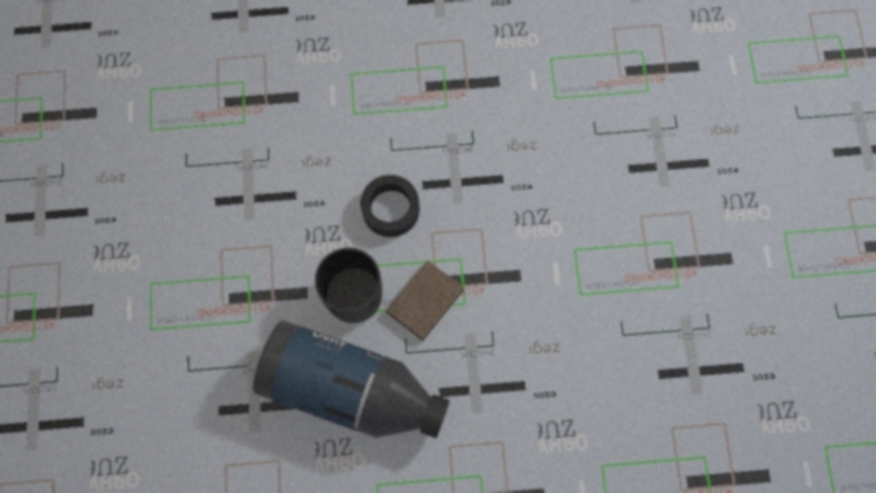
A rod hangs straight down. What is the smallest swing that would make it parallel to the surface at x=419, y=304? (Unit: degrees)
90
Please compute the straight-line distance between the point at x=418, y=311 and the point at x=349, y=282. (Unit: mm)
60
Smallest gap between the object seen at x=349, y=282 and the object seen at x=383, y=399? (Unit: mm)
17
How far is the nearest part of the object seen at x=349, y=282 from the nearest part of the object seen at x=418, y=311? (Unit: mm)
6
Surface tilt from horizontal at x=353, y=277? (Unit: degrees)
1
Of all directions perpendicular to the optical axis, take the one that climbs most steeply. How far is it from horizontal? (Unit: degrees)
16
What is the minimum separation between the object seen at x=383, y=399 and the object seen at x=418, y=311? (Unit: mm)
29
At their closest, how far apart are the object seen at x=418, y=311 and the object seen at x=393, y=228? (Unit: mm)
30
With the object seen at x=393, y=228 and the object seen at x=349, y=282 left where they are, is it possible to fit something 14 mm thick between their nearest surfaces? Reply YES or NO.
YES
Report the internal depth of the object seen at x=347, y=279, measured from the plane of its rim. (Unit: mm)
49
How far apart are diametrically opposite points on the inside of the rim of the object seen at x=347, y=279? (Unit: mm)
45
